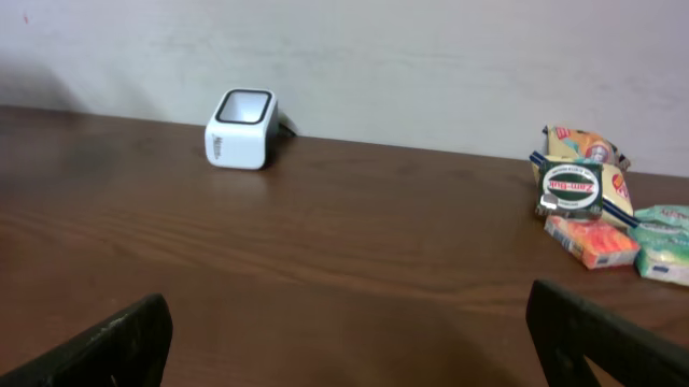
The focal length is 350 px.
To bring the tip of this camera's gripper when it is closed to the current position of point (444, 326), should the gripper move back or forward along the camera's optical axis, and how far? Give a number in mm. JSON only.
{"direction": "forward", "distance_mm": 201}

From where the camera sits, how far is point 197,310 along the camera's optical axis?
0.980 feet

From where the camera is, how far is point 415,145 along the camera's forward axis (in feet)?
1.994

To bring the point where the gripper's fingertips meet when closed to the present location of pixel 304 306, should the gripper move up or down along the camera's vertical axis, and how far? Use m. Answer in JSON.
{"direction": "down", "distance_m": 0.066}

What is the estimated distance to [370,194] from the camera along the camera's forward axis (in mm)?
476

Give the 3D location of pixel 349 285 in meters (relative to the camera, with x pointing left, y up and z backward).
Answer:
(-0.008, -0.089, -0.332)

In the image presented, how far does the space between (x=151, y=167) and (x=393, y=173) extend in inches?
14.12

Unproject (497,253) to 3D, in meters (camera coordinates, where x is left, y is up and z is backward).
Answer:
(-0.171, -0.067, -0.381)

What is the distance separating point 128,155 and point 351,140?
1.183 ft

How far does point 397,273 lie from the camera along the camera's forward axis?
348 mm

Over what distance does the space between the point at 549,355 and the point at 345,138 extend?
1.820 ft

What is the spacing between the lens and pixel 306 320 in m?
0.295

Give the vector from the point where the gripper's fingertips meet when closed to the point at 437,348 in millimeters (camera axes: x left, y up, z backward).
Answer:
(-77, -90, -182)

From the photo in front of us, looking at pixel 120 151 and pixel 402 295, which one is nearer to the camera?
pixel 402 295

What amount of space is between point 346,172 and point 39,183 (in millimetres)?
416

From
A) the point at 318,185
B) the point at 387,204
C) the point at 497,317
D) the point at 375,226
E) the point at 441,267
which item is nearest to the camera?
the point at 497,317

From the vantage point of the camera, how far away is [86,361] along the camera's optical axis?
0.063 meters

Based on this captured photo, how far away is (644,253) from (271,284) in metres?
0.378

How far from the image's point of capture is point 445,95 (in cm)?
55.5

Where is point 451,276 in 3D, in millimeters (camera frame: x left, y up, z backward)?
(-110, -84, -346)

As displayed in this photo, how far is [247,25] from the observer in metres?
0.548

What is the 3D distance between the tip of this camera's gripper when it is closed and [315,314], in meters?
0.219

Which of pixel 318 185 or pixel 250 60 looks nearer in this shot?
pixel 318 185

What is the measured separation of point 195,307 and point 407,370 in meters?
0.183

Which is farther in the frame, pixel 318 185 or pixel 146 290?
pixel 318 185

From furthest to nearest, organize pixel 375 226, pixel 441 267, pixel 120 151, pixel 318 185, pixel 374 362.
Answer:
pixel 120 151 → pixel 318 185 → pixel 375 226 → pixel 441 267 → pixel 374 362

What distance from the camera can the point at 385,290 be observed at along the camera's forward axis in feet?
1.074
